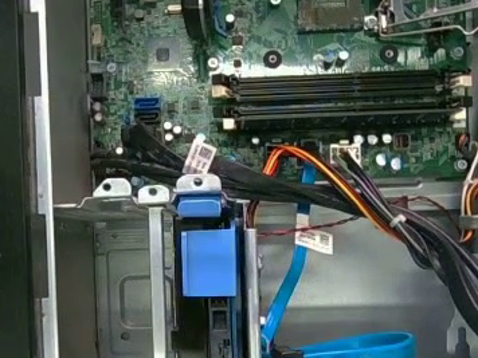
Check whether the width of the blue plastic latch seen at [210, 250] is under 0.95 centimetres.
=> No
